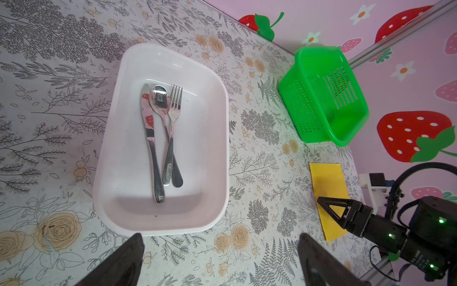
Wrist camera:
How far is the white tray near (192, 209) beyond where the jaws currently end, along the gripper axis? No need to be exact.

6 inches

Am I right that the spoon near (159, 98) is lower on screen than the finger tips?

no

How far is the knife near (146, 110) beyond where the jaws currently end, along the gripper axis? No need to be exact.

8 inches

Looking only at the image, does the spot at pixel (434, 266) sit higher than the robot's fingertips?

no

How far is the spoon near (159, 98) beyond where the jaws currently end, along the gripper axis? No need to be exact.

9 inches

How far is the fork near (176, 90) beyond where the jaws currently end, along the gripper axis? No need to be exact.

10 inches

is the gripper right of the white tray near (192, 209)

yes

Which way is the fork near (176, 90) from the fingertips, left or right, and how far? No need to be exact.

3 inches left

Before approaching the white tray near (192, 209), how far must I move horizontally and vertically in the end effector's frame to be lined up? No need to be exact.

2 inches left / 5 inches down

